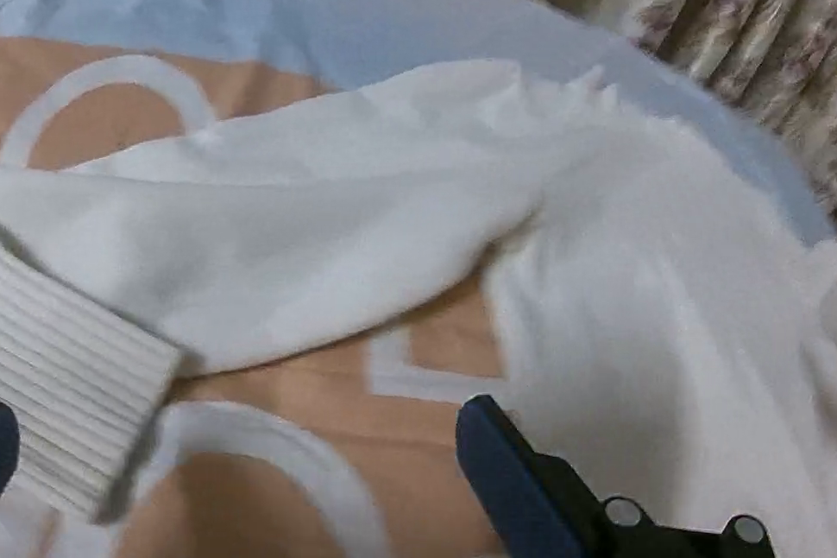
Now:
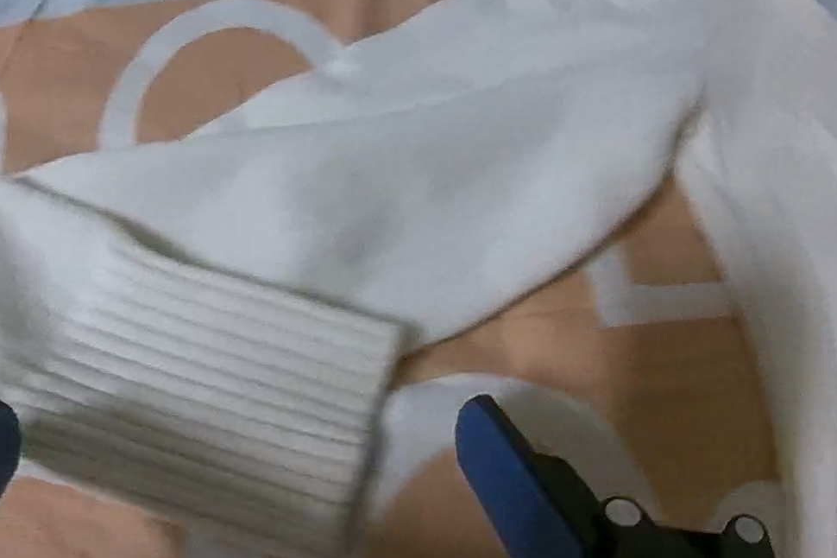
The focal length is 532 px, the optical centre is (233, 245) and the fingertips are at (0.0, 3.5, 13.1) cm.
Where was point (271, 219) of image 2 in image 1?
[106, 249]
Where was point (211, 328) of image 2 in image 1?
[41, 322]
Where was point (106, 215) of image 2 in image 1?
out of view
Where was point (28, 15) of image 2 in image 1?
out of view
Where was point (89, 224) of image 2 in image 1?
out of view
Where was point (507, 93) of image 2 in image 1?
[337, 187]
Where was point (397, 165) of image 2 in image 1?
[220, 228]
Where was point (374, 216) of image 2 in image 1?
[188, 264]
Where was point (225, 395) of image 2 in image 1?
[39, 373]
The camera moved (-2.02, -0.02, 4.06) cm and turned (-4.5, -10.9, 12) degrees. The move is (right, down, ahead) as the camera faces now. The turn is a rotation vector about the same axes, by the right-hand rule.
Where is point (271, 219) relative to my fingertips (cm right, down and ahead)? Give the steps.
Same point in image 1: (106, 249)
Lens distortion: small
Without the rotation = (106, 249) rotated by (4.5, 10.9, -12) degrees = (208, 223)
Shift in x = 208 - 271 = -63 px
Pixels from centre = 208 - 233 = -25 px
Depth = (focal length × move right - pixels from centre × move ahead) / shift = (532 × (-2.02) - (-25) × 4.06) / (-63) = (-1074.64 - (-101.5)) / (-63) = -973.14 / (-63) = 15.4 cm
Right of the camera = (x - centre x) × depth / focal length = (271 - 233) × 15.4 / 532 = 1.1 cm
Down from the camera = (y - centre y) × depth / focal length = (219 - 245) × 15.4 / 532 = -0.8 cm
Offset = (right, down, depth) - fingertips = (1.1, -0.8, 15.4) - (0.0, 3.5, 13.1) = (1.1, -4.3, 2.3) cm
Between the fingers? no
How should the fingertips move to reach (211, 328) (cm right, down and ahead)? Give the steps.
Same point in image 1: (41, 322)
Lens distortion: too large to triangulate
Estimated depth ≈ 13.7 cm
Right of the camera = (x - centre x) × depth / focal length = (211 - 233) × 13.7 / 532 = -0.6 cm
Down from the camera = (y - centre y) × depth / focal length = (328 - 245) × 13.7 / 532 = 2.1 cm
Offset = (right, down, depth) - fingertips = (-0.6, 2.1, 13.7) - (0.0, 3.5, 13.1) = (-0.6, -1.4, 0.6) cm
Between the fingers? maybe
